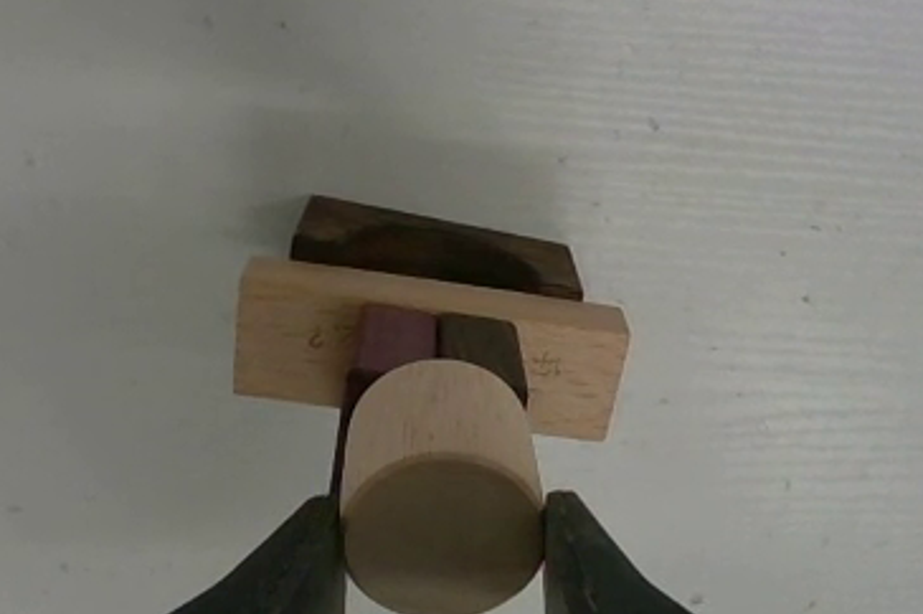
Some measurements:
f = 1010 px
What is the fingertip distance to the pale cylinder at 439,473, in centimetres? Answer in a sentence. The gap between the jaw tips and the pale cylinder at 439,473 is about 1.4 cm.
